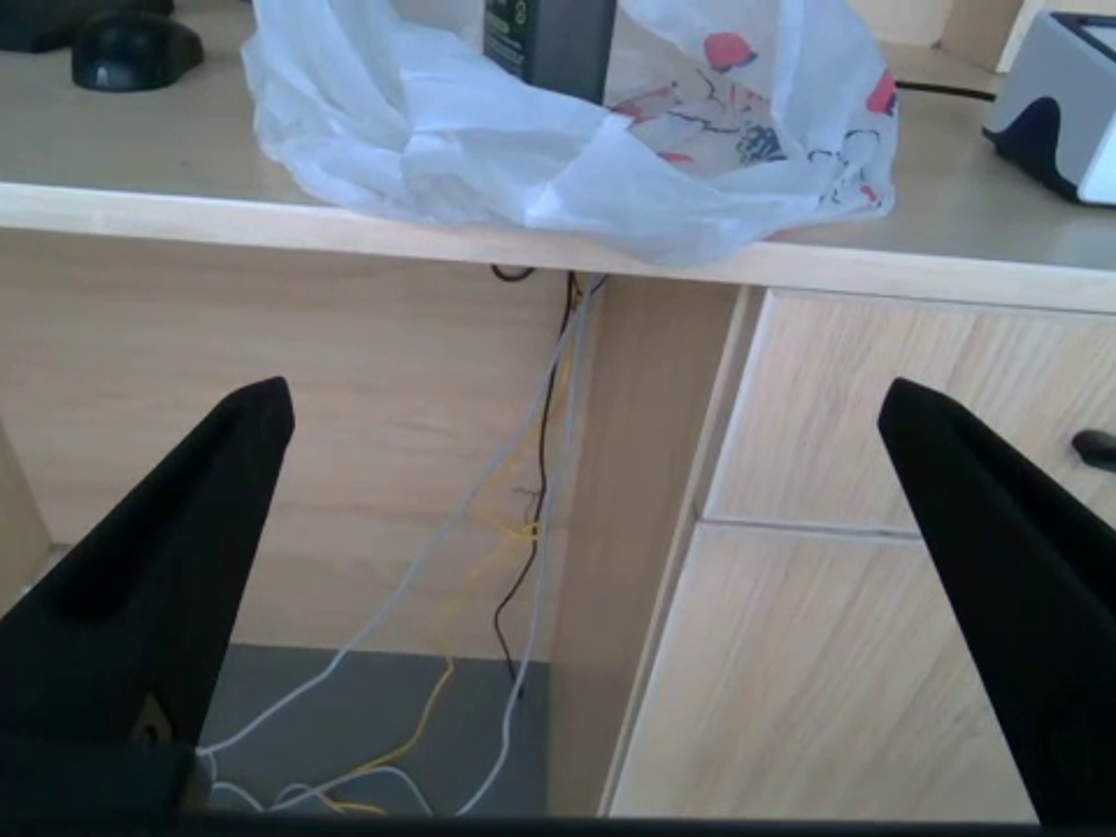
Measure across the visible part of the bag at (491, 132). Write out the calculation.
Physical size ≈ 28.7 cm
Opposite edges: (256, 132), (896, 132)
Apparent size = 896 - 256 = 640 px
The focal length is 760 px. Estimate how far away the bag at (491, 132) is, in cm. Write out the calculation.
Distance = focal length × physical size / apparent size = 760 × 28.7 / 640 = 34.1 cm
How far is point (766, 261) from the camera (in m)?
0.300
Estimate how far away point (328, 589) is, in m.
1.138
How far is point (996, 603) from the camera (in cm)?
9.7
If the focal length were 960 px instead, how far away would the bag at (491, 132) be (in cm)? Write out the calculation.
Distance = focal length × physical size / apparent size = 960 × 28.7 / 640 = 43.0 cm
